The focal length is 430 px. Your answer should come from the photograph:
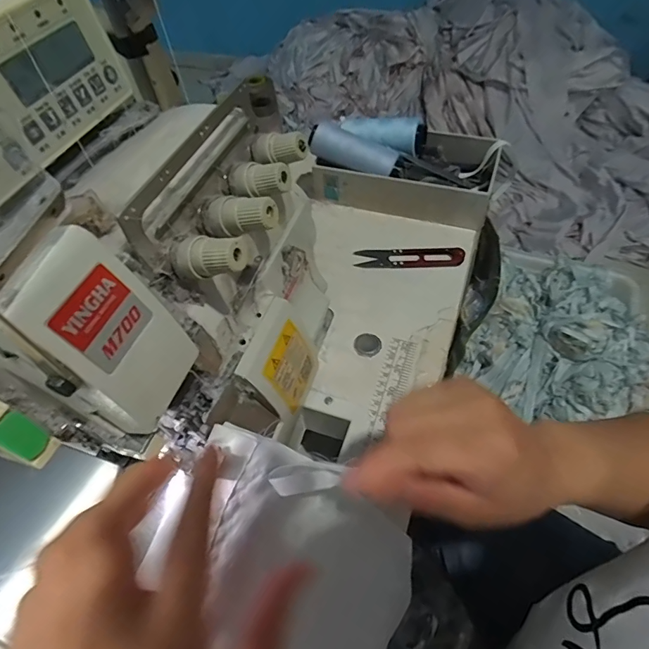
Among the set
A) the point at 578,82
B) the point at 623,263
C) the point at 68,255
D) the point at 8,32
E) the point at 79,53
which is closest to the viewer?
the point at 68,255

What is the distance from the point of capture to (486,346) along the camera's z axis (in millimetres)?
838

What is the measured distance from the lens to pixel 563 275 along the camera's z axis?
0.90m

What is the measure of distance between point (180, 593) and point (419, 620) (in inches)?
38.08

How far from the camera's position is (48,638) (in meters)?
0.14

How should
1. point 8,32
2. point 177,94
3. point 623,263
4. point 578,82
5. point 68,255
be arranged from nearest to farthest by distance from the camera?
point 68,255 < point 8,32 < point 177,94 < point 623,263 < point 578,82

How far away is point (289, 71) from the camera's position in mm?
1988

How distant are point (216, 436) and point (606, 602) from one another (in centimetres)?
26.4

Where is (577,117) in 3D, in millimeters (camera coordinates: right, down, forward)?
(1202, -982, 2045)

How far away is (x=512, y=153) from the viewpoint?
181.1 centimetres

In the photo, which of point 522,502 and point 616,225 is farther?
point 616,225

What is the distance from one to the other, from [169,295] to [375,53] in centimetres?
204.8

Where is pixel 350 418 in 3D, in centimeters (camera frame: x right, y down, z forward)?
(2.3, 8.2, 37.5)

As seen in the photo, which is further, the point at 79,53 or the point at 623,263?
the point at 623,263

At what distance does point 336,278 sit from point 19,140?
305mm

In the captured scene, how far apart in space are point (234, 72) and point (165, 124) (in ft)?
7.98

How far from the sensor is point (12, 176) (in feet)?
0.73

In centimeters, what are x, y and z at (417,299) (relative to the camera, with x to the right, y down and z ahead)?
(9.8, -2.6, 45.4)

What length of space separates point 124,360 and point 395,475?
5.43 inches

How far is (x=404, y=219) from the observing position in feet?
1.72

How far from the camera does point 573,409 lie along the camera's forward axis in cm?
75.7

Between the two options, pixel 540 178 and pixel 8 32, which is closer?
pixel 8 32

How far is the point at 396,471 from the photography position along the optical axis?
8.40 inches
